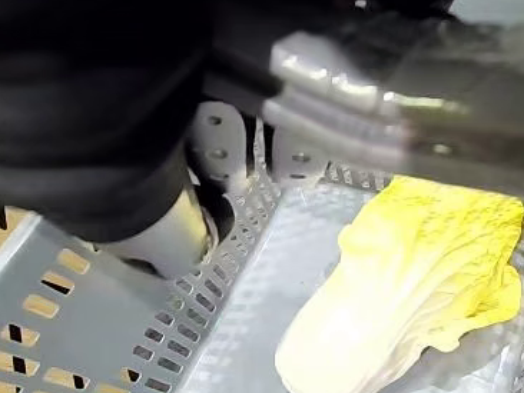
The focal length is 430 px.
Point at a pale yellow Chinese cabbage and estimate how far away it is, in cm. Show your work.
Position in the image: (424, 276)
Endpoints: (278, 348), (522, 207)
Span in the image = sqrt((522 - 278)^2 + (348 - 207)^2) = 282 px
Physical span: about 16.2 cm
Distance = focal length * physical span / span in the image = 430 * 16.2 / 282 = 24.7 cm
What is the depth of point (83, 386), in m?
0.25
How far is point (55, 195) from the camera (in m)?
0.07
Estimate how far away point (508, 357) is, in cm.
24.9
